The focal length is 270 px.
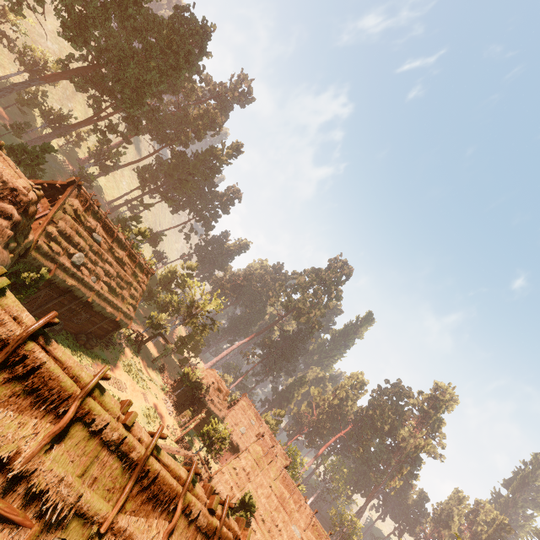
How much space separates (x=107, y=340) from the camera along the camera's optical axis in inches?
1079

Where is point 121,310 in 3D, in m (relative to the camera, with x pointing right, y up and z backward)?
(-13.74, -3.77, -24.91)

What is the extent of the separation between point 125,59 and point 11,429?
41.1m

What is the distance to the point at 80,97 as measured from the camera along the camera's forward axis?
6147cm

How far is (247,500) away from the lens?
61.8 ft

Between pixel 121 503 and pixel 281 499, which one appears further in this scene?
pixel 281 499

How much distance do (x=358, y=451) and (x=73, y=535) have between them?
8023 centimetres

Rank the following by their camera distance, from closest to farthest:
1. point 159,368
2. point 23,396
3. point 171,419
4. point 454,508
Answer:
point 23,396, point 171,419, point 159,368, point 454,508

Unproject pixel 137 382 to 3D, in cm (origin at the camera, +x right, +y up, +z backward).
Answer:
(-1418, -1209, -2898)

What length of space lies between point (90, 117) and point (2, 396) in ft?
161

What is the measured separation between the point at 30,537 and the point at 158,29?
160ft

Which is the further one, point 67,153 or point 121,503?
point 67,153

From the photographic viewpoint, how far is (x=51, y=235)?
1748cm

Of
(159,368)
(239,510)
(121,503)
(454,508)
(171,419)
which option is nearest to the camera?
(121,503)

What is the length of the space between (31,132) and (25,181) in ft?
141

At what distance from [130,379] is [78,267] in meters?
13.6

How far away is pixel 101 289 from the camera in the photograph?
22.2 meters

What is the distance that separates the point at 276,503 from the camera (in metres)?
22.0

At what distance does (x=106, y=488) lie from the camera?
236 inches

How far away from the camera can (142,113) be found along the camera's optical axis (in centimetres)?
4425

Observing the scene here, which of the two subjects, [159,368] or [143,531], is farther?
[159,368]

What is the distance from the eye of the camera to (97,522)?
18.4 ft

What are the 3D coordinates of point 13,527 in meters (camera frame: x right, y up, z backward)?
(-4.45, -4.48, -4.69)
